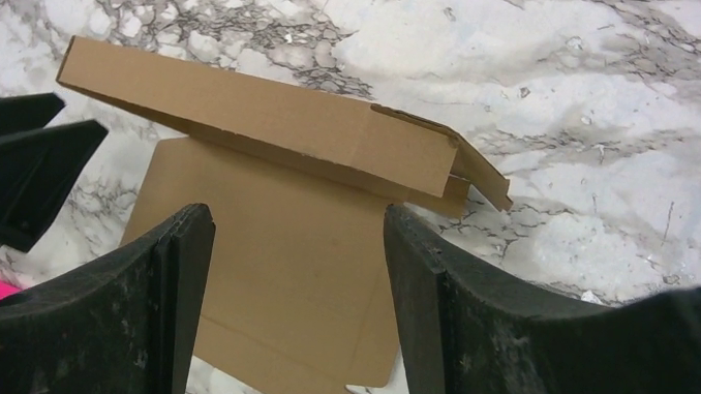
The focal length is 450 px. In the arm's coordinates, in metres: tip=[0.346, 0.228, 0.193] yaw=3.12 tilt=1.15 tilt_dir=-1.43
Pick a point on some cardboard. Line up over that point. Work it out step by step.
Cardboard: pixel (288, 147)
Going straight down, the gripper lands at: (393, 244)
Gap right in the image ≈ -0.020 m
Gap up in the image ≈ 0.036 m
Image right, in the arm's axes = (cos(yaw), sin(yaw)) = (cos(3.12), sin(3.12)) = (-1.000, 0.022)
Image up, in the arm's axes = (-sin(yaw), cos(yaw)) = (-0.022, -1.000)
Move = gap right * image right + gap up * image up = -0.020 * (-1.000, 0.022) + 0.036 * (-0.022, -1.000) = (0.019, -0.036) m
New position = tip + move = (0.346, 0.228) + (0.019, -0.036) = (0.365, 0.192) m
Length of the move = sqrt(0.019^2 + (-0.036)^2) = 0.041 m
Lined up before moving (within 0.02 m)? 0.041 >= 0.02, so no
